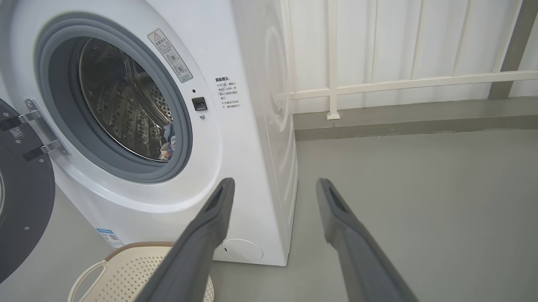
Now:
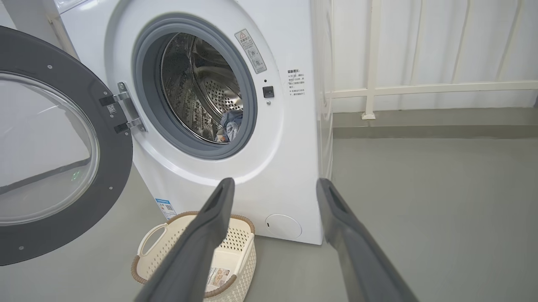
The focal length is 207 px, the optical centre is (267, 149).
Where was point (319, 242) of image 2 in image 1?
[284, 263]
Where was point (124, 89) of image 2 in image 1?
[33, 108]
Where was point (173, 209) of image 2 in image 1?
[118, 239]
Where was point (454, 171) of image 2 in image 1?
[418, 169]
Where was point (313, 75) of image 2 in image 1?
[246, 83]
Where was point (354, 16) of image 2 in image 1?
[311, 13]
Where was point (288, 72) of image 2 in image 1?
[216, 80]
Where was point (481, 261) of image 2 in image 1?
[449, 268]
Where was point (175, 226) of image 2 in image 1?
[117, 262]
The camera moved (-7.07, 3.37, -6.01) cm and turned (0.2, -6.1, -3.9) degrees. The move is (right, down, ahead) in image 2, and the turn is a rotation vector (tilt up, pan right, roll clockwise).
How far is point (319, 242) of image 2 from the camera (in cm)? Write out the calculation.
Match in image 1: (284, 263)
Lens distortion: small
Corrected for the turn = (284, 263) rotated by (-0.2, 6.1, 3.9) degrees = (299, 267)
Shift in y = 267 − 242 = 25 px
Pixels from centre = 267 − 149 = 118 px
Depth = (focal length × move down − pixels from centre × move ahead) ÷ shift = (207 × 3.37 − 118 × (-6.01)) ÷ 25 = (697.59 − (-709.18)) ÷ 25 = 1406.77 ÷ 25 = 56.3 cm
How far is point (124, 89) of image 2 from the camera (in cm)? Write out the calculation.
Match in image 1: (33, 108)
Lens distortion: too large to triangulate
Estimated depth ≈ 51.8 cm
